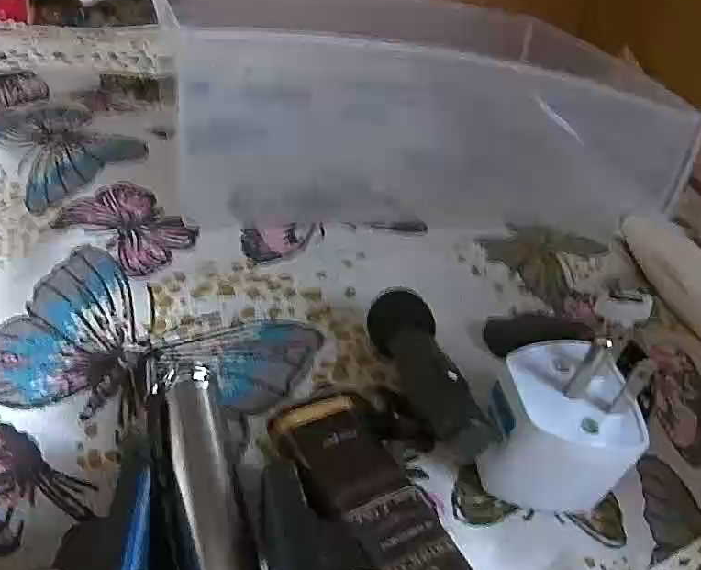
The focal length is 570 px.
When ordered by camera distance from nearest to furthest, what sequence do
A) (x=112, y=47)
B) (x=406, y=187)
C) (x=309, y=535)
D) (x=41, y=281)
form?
(x=309, y=535) < (x=41, y=281) < (x=406, y=187) < (x=112, y=47)

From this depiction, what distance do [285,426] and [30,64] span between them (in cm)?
25.6

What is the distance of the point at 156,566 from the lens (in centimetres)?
9.1

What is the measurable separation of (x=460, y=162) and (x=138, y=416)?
0.15 m

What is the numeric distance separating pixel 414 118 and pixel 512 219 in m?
0.08

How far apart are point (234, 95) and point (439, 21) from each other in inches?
8.66

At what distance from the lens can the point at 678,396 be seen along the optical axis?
0.18 m

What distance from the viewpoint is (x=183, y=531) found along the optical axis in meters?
0.09

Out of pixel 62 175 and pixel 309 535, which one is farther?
pixel 62 175

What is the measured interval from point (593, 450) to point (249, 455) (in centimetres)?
8.1

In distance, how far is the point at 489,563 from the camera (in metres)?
0.12

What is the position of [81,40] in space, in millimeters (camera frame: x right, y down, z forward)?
(-141, -141, 268)

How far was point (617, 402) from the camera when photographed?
12.9cm

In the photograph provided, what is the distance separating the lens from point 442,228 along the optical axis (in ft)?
0.74

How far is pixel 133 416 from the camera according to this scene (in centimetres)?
12.7

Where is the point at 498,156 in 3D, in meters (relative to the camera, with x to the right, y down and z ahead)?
(0.061, -0.051, 0.217)

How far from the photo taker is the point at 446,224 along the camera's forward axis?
0.23 meters

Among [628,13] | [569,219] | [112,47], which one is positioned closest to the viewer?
[569,219]

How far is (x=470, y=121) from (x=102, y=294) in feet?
0.47

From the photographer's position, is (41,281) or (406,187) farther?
(406,187)

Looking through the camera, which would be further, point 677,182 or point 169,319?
point 677,182

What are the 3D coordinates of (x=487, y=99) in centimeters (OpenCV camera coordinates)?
(5.3, -6.7, 19.5)

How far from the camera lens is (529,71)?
191mm
